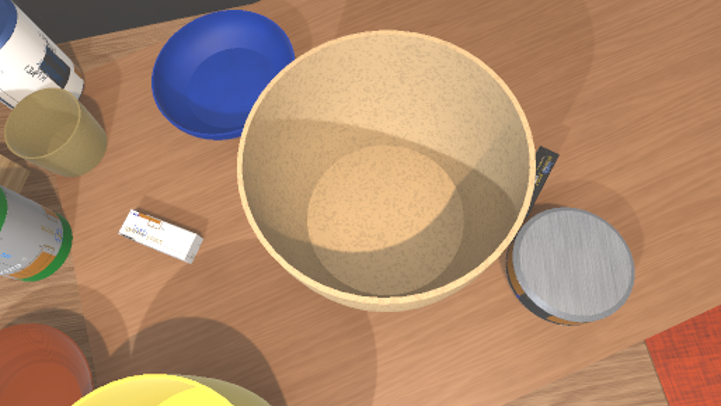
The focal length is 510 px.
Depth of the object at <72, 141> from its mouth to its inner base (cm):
5.1
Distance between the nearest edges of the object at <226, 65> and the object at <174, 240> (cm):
8.0
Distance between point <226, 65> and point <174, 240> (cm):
18.6
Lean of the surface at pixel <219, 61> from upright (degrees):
90
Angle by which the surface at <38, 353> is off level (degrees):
48
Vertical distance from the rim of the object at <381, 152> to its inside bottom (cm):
13.3
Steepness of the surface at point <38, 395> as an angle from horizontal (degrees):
0
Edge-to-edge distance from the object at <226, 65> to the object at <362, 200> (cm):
5.0
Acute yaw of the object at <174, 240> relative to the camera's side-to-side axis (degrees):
20
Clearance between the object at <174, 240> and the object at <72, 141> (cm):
7.0
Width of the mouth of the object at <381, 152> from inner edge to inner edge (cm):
17.4
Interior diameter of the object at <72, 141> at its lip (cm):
6.7
